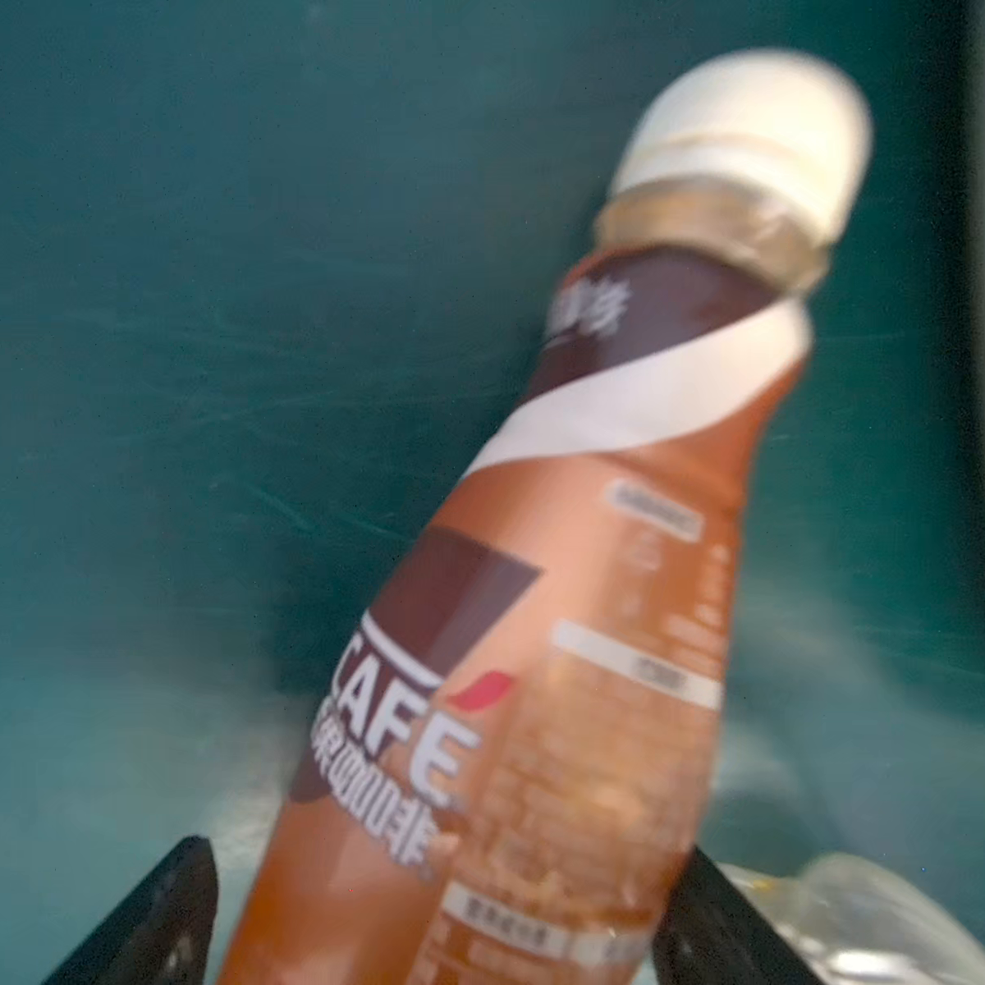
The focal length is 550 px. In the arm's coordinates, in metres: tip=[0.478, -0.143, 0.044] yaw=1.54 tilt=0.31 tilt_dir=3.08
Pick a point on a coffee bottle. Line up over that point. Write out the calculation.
Coffee bottle: at (582, 555)
Where the gripper would land: (413, 747)
Error right in the image ≈ 0.021 m
Error up in the image ≈ 0.050 m
Image right, in the arm's axes = (cos(yaw), sin(yaw)) = (cos(1.54), sin(1.54)) = (0.031, 1.000)
Image up, in the arm's axes = (-sin(yaw), cos(yaw)) = (-1.000, 0.031)
Move = error right * image right + error up * image up = 0.021 * (0.031, 1.000) + 0.050 * (-1.000, 0.031) = (-0.049, 0.023) m
New position = tip + move = (0.478, -0.143) + (-0.049, 0.023) = (0.429, -0.120) m
Distance to move = sqrt((-0.049)^2 + 0.023^2) = 0.054 m
Lined up before moving (within 0.02 m)? 0.054 >= 0.02, so no
